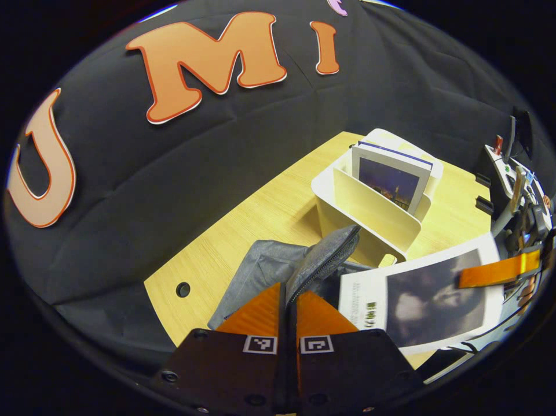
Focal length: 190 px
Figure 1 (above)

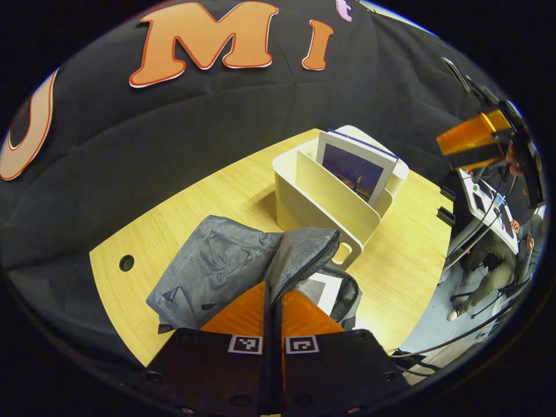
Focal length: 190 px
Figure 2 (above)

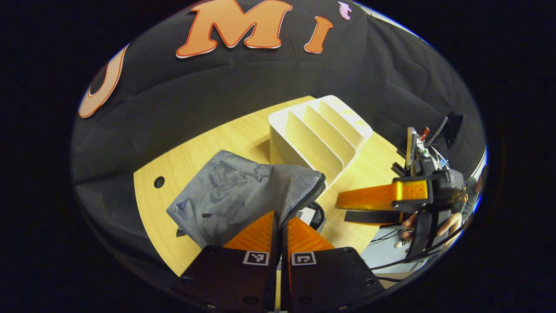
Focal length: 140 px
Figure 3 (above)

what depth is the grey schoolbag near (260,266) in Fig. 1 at 44.0 cm.
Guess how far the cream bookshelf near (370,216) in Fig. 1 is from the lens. 40.9 cm.
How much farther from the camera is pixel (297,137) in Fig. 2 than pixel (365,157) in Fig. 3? 26.9 cm.
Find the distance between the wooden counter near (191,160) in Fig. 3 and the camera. 47.8 cm.
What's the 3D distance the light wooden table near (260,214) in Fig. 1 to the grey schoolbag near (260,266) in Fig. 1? 21.4 cm.
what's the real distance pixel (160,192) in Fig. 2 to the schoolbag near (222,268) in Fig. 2 34.3 cm.
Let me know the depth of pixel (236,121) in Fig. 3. 63.5 cm.
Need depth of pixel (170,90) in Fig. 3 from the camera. 29.2 cm.
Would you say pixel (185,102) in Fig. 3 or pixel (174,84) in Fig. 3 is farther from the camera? Pixel (185,102) in Fig. 3.
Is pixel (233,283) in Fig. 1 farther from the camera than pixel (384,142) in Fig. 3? No.
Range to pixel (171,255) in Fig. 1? 54.3 cm.
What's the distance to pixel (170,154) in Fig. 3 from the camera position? 48.3 cm.
